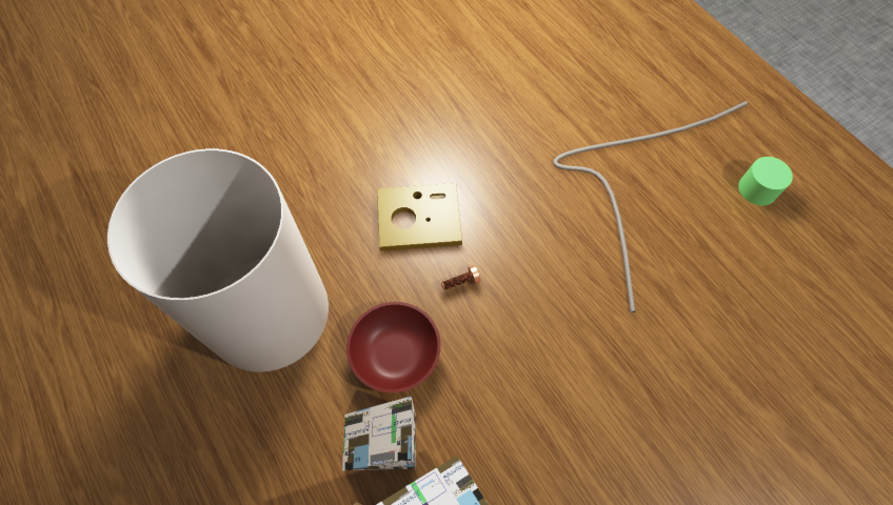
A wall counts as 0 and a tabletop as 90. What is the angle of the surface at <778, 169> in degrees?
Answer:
90 degrees
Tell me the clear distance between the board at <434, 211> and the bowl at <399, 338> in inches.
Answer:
2.8 in
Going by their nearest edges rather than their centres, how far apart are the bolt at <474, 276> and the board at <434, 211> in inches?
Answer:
1.2 in
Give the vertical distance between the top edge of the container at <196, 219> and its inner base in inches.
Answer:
7.4 in
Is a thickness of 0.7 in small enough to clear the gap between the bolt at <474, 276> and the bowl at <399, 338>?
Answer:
Yes
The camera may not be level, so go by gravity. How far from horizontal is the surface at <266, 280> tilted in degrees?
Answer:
90 degrees
